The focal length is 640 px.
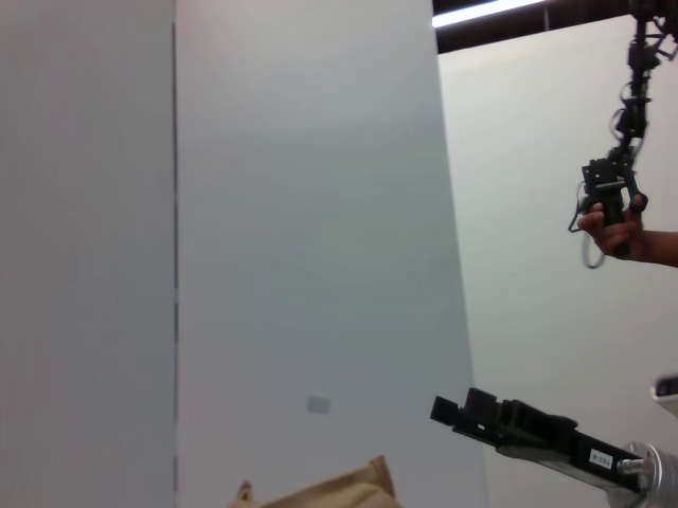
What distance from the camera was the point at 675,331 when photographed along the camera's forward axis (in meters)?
2.211

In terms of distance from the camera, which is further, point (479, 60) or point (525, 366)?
point (479, 60)

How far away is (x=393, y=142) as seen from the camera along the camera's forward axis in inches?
38.55

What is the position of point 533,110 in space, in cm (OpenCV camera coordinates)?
(97.9, -71.3, 316.0)

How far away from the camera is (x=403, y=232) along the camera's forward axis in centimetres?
94.4

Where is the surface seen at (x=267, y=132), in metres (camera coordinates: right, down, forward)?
(-0.104, -0.201, 1.045)

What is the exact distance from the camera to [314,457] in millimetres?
905

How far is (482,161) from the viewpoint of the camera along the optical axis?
3.177 metres

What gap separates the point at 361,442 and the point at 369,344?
13.5cm

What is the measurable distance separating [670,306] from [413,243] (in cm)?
167.4

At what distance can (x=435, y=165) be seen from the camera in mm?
953

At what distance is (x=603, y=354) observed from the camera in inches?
87.95

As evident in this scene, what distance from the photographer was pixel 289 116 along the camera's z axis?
1039mm

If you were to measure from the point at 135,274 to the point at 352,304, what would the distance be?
318 millimetres

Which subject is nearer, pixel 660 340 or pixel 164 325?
pixel 164 325

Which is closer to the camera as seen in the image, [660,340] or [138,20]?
[138,20]

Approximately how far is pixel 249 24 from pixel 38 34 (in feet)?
1.252

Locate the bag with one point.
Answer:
(329,495)
